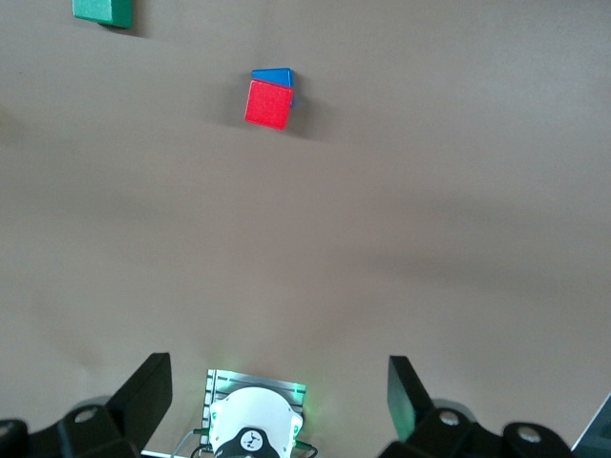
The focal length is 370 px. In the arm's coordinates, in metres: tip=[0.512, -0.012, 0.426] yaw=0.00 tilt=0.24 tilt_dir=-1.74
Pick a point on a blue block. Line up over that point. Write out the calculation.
Blue block: pixel (272, 75)
Spot straight below the gripper: (308, 172)
Error right in the image: about -0.043 m
Error up in the image: about 0.136 m
Image right, in the arm's axes = (cos(yaw), sin(yaw)) = (cos(0.00), sin(0.00)) = (1.000, 0.000)
Image up, in the arm's axes = (-sin(yaw), cos(yaw)) = (0.000, 1.000)
Move = error right * image right + error up * image up = -0.043 * (1.000, 0.000) + 0.136 * (0.000, 1.000) = (-0.043, 0.136) m
New position = tip + move = (0.512, -0.012) + (-0.043, 0.136) = (0.469, 0.124) m
Distance to move = sqrt((-0.043)^2 + 0.136^2) = 0.143 m
Lined up before moving (within 0.02 m)? 0.143 >= 0.02, so no
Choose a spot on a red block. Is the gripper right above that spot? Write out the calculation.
Red block: pixel (268, 105)
Spot straight below the gripper: (308, 172)
Error right in the image: about -0.044 m
Error up in the image: about 0.101 m
Image right, in the arm's axes = (cos(yaw), sin(yaw)) = (cos(0.00), sin(0.00)) = (1.000, 0.000)
Image up, in the arm's axes = (-sin(yaw), cos(yaw)) = (0.000, 1.000)
Move = error right * image right + error up * image up = -0.044 * (1.000, 0.000) + 0.101 * (0.000, 1.000) = (-0.044, 0.101) m
New position = tip + move = (0.512, -0.012) + (-0.044, 0.101) = (0.468, 0.089) m
Distance to move = sqrt((-0.044)^2 + 0.101^2) = 0.110 m
Lined up (within 0.02 m)? 0.110 >= 0.02, so no
